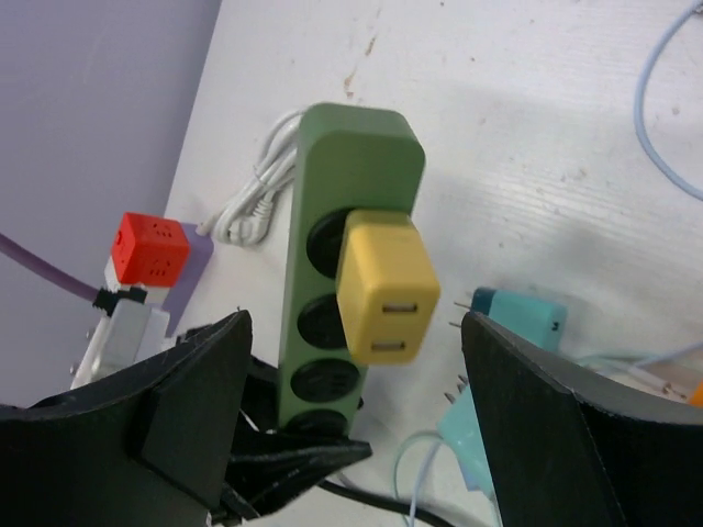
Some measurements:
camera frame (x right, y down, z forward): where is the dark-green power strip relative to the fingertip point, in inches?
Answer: (0.0, -2.3, -0.1)
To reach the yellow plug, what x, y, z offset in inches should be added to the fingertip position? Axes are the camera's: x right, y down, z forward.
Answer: (0.4, -0.6, -0.6)
